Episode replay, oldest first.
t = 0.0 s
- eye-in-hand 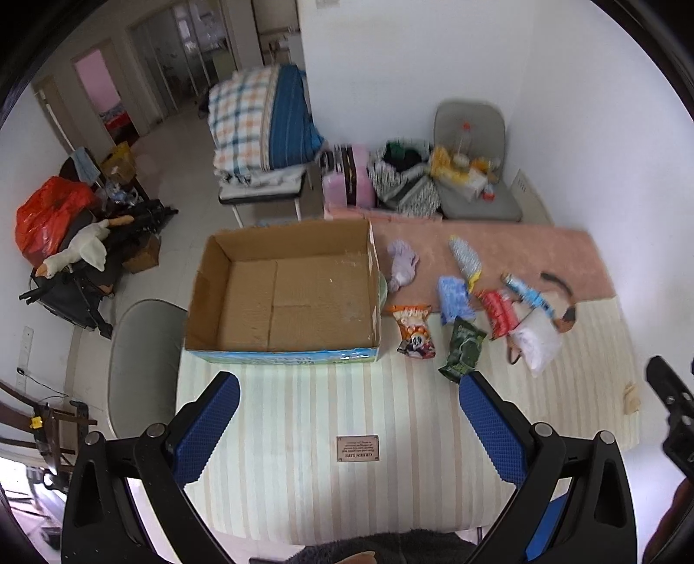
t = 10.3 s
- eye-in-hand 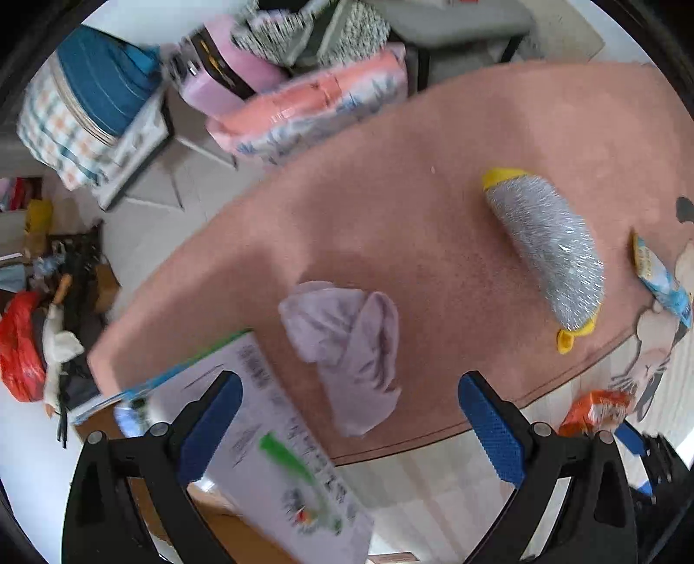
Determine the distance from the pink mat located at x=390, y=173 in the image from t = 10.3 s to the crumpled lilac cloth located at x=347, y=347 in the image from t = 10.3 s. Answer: 11 cm
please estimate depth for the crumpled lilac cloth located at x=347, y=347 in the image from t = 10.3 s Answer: 14 cm
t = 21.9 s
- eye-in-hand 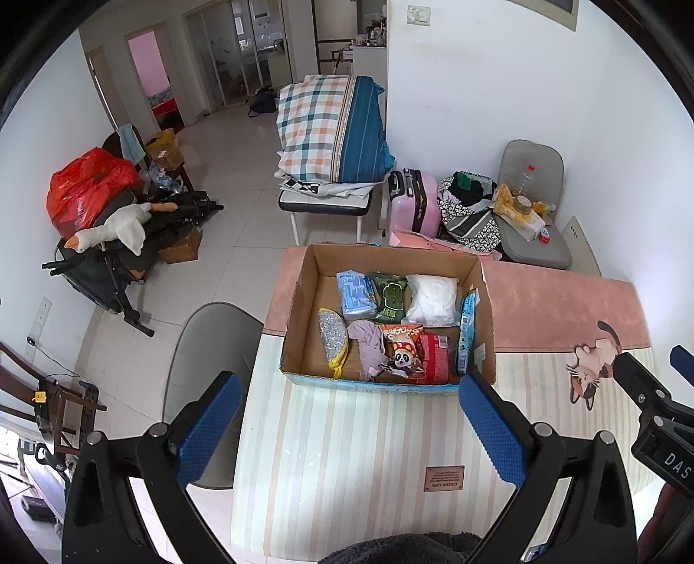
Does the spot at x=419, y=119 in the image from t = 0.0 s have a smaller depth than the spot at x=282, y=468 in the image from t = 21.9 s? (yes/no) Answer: No
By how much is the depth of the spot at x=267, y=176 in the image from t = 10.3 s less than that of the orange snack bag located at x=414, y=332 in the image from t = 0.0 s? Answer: 31 cm
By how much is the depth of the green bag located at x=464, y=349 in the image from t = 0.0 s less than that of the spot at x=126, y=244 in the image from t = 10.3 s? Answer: 69 cm
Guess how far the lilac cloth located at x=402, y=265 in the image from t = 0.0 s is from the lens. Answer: 53 cm
